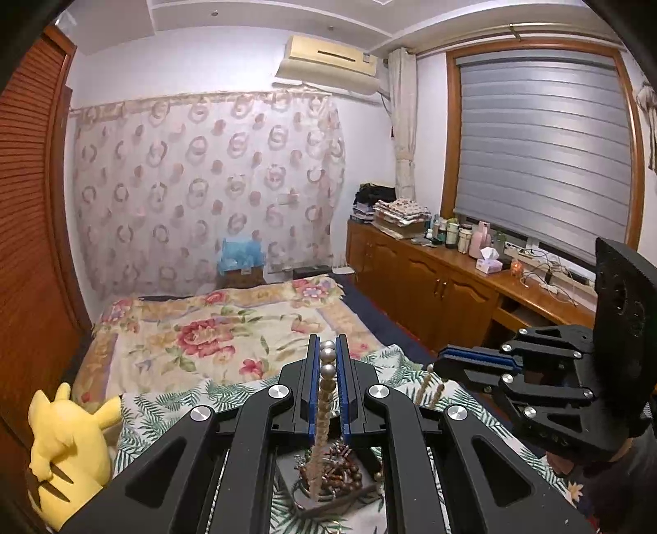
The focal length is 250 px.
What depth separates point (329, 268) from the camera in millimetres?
2254

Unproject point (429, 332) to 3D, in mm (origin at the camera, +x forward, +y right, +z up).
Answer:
(1588, 682, -359)

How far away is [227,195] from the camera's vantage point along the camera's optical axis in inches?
69.69

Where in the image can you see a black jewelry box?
(361, 499)

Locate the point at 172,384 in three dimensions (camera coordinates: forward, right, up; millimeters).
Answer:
(715, -551, -371)

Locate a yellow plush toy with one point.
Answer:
[66, 444]

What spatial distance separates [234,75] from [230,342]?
1.893 metres

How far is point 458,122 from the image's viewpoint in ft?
4.876

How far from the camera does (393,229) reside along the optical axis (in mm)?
1816

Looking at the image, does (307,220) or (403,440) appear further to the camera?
(307,220)

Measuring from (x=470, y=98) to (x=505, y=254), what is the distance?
1226 millimetres

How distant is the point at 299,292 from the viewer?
4.693 ft

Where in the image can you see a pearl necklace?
(327, 372)

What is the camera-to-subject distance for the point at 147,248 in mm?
1587

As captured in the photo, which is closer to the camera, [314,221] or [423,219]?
[423,219]

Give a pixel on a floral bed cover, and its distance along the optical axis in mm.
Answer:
(197,329), 1041 mm

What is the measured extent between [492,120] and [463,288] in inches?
49.29

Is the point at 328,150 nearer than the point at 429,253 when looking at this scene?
No

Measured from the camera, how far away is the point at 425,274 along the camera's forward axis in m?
1.561

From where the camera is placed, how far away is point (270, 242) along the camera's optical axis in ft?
6.771

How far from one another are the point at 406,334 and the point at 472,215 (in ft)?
3.801
